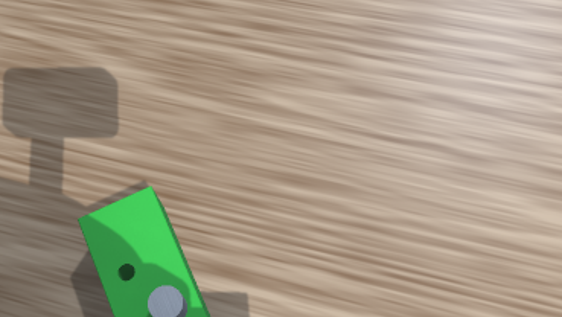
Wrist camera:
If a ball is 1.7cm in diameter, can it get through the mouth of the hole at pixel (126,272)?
No

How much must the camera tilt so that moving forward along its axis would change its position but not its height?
65 deg

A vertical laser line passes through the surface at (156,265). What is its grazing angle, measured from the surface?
90 deg

